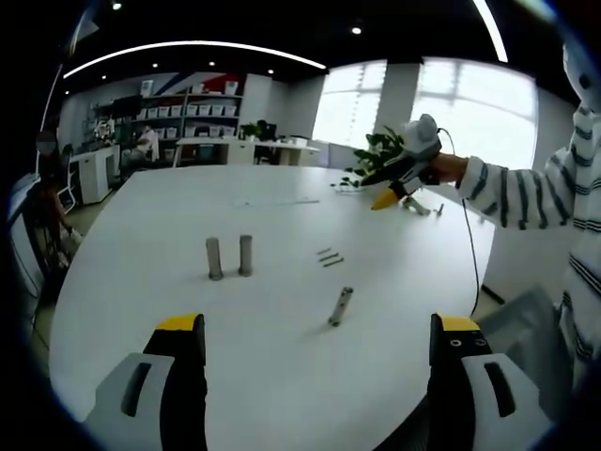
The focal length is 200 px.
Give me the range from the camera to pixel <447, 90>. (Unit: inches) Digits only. 65.9
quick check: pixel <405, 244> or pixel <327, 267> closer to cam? pixel <327, 267>
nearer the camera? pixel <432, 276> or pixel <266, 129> pixel <432, 276>
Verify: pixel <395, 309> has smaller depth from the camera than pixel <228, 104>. Yes.
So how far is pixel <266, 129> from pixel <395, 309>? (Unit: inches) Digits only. 148.6
